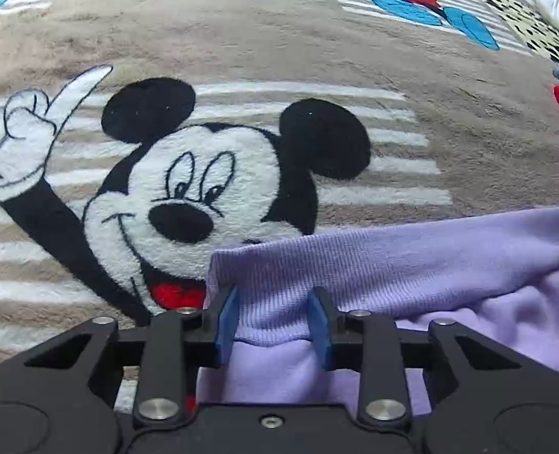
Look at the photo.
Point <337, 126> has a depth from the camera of 9.1 in.
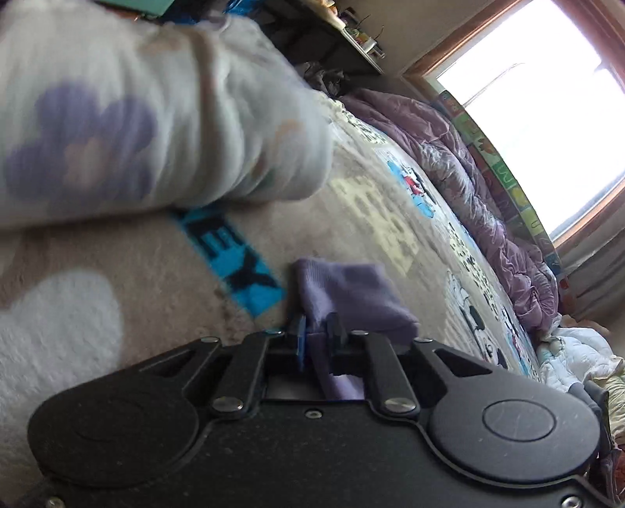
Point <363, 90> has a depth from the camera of 54.7 in.
